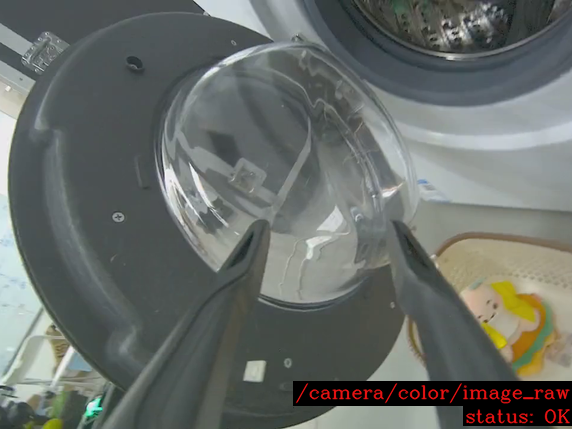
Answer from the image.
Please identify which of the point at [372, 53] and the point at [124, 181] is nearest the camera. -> the point at [124, 181]
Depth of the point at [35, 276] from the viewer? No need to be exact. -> 19 centimetres
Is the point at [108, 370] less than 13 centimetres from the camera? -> no
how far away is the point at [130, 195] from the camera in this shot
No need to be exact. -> 21 centimetres
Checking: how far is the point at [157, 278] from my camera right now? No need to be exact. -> 21 centimetres
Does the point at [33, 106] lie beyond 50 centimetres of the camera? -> no
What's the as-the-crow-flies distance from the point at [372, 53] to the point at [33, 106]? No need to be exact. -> 37 centimetres
